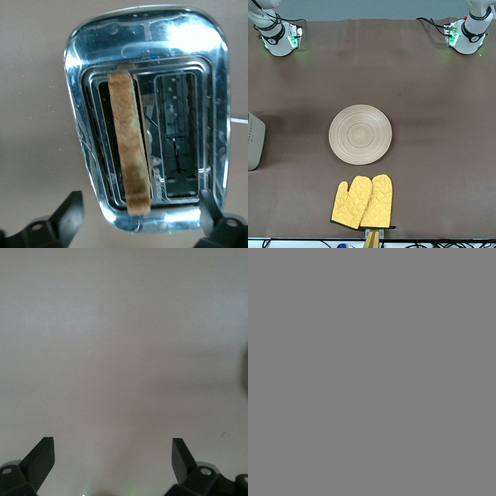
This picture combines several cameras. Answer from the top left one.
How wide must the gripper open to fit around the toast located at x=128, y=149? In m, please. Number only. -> 0.020
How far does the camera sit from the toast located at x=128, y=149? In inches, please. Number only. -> 6.6
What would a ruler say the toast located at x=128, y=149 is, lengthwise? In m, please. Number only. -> 0.122
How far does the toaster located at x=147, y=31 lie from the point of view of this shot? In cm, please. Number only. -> 17.3
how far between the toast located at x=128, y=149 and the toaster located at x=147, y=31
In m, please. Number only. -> 0.098
